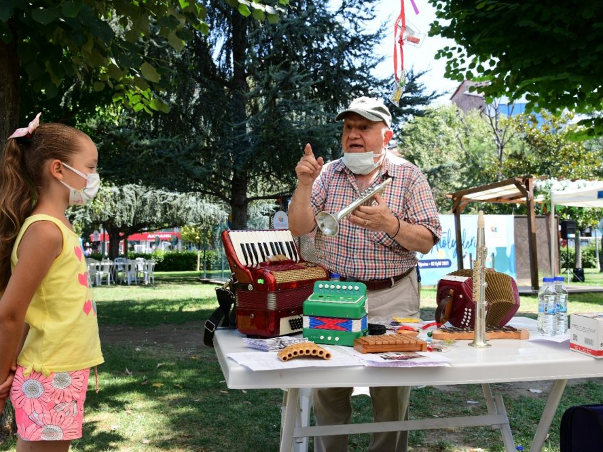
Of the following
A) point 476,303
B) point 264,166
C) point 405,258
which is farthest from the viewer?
point 264,166

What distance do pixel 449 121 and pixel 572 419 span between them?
32.1 metres

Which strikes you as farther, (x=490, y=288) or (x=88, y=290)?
(x=490, y=288)

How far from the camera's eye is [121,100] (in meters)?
5.71

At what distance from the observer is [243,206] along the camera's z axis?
38.5ft

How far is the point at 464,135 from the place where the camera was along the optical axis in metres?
31.2

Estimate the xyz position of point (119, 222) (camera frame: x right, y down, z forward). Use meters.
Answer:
(-7.57, -0.16, 22.43)

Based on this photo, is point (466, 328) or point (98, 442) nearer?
point (466, 328)

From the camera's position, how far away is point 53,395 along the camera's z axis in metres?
1.90

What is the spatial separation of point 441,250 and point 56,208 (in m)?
14.7

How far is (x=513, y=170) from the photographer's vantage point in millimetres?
23736

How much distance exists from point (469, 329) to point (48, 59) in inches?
123

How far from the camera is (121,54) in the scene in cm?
373

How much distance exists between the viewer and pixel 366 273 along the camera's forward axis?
9.21 ft

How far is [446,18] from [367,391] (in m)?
5.40

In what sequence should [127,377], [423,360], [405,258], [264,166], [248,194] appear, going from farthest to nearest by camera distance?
[248,194], [264,166], [127,377], [405,258], [423,360]

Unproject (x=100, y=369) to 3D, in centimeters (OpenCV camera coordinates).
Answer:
(-233, 166, 625)

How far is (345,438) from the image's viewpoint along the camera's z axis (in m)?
2.86

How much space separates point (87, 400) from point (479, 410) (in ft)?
11.7

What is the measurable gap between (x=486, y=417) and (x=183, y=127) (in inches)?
393

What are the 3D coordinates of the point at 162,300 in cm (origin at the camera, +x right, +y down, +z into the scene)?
(-347, 188, 1353)

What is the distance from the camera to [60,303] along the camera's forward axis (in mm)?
1943

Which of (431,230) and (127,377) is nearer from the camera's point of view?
(431,230)
